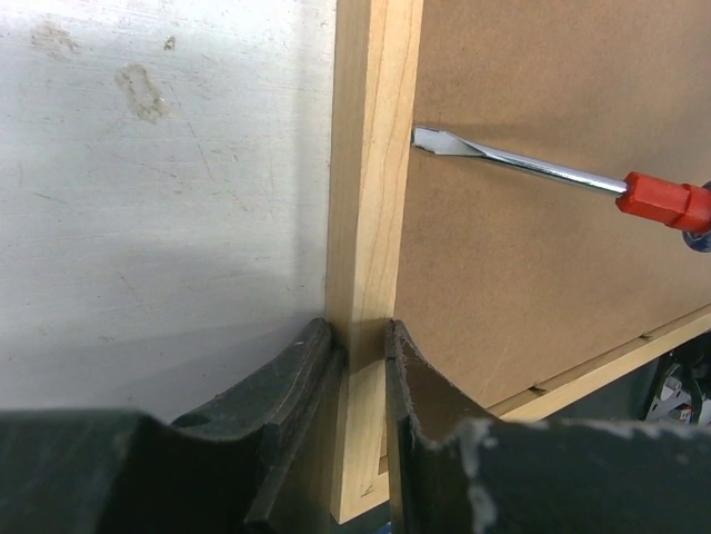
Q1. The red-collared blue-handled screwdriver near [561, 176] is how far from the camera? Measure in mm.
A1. 140

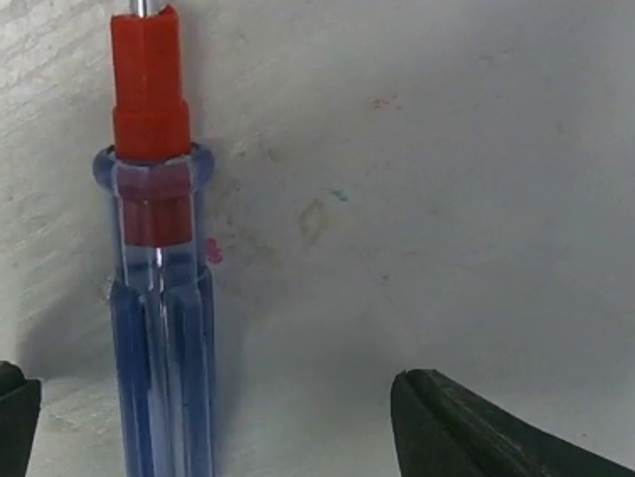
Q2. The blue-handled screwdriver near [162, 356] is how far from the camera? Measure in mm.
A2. 130

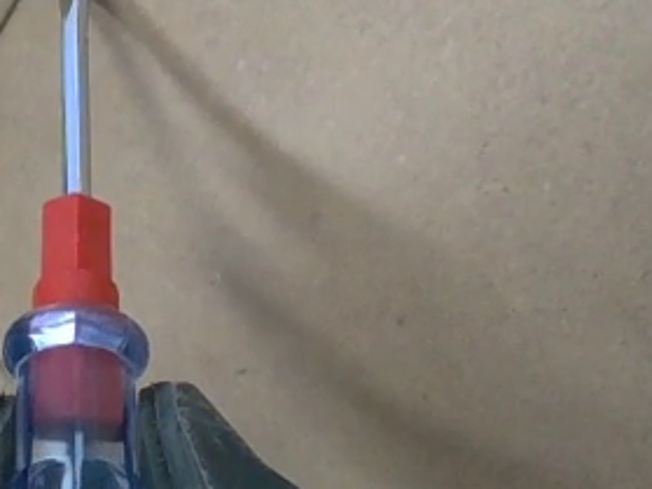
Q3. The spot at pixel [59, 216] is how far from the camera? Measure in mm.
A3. 136

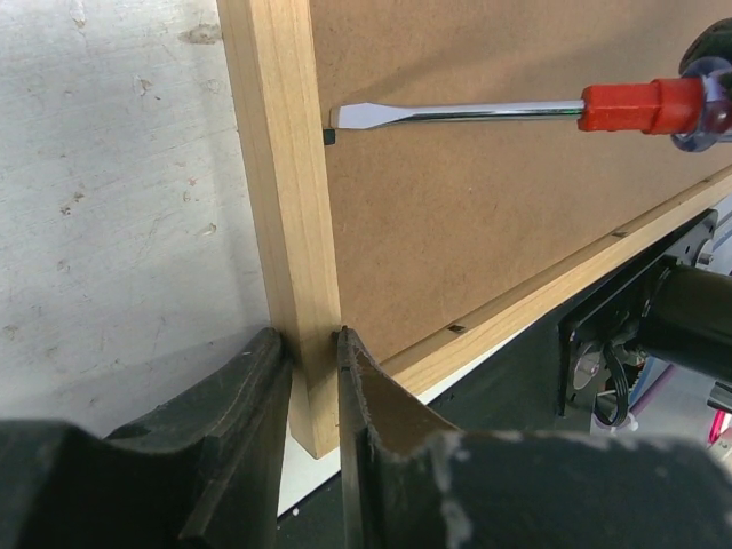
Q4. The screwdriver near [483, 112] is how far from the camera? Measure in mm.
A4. 150

